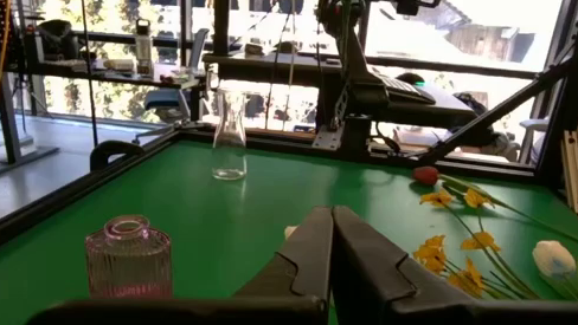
> What is the depth separation between the point at (374, 212) and the point at (333, 90), the farther of the two?
21.2 inches
> What is the depth separation between the point at (197, 292) and the point at (113, 134), the farther of the two?
114.4 inches
> What is the depth separation between the point at (387, 202) and the point at (434, 69), the farther of the two?
108.6 inches
> Calculate the distance from the point at (434, 69) to the point at (422, 203).
121.7 inches
> Work out how far the point at (197, 292) is from the point at (387, 202).
13.2 inches
> Based on this photo, what's the distance between the point at (374, 212) and the point at (333, 90)?
24.0 inches
> distance camera the point at (422, 203)
23.6 inches
